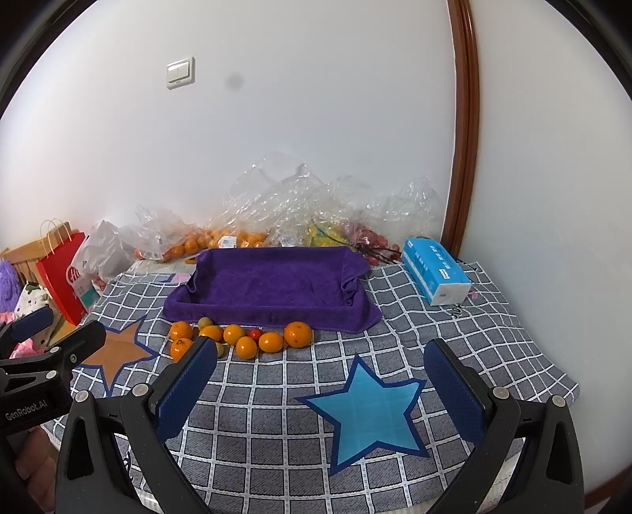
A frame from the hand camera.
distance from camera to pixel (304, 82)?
19 inches
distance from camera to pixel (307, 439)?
9 inches
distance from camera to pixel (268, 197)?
23 inches
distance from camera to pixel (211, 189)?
24 inches
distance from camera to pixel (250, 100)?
19 inches
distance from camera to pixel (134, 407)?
2 inches
